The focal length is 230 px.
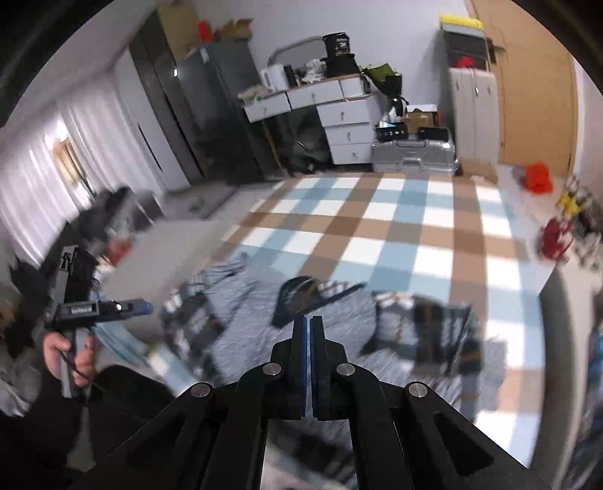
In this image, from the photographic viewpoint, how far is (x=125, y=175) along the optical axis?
7.172 feet

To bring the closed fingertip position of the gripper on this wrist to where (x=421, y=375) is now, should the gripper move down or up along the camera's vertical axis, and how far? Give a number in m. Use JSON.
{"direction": "down", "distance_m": 0.067}

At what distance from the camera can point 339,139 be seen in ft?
4.624

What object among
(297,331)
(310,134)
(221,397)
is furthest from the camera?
(310,134)

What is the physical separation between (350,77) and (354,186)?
1057 millimetres

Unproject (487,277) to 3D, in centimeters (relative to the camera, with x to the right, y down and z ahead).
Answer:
(26.6, 2.8, 27.2)

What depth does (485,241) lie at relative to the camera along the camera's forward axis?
31.8 centimetres

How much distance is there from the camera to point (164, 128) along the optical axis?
1937 millimetres

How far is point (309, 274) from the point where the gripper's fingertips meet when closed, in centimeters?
25.6

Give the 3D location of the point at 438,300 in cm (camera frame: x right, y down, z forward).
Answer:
(17.7, 5.5, 27.9)

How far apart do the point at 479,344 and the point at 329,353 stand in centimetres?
18.4

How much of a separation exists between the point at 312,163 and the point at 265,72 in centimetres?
80.4

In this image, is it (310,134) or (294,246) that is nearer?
(294,246)

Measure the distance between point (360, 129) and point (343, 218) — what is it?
112.7cm

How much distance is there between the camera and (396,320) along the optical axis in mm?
209

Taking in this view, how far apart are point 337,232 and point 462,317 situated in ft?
0.961

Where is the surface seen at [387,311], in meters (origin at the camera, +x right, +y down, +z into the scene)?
(0.077, 0.051, 0.216)

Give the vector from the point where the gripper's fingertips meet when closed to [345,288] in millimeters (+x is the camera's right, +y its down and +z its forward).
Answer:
(37, -6, 107)

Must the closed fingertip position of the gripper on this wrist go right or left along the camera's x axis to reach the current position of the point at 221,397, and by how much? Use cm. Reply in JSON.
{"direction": "left", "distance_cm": 3.0}

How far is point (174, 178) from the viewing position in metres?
2.509

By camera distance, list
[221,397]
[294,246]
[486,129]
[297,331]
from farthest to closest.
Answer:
[486,129], [294,246], [297,331], [221,397]

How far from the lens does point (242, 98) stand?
145.8 cm

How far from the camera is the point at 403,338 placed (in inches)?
7.78

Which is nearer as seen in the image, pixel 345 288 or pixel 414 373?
pixel 414 373

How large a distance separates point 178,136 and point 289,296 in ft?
8.520

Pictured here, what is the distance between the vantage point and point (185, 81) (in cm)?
135.9

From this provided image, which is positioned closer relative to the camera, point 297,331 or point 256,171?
point 297,331
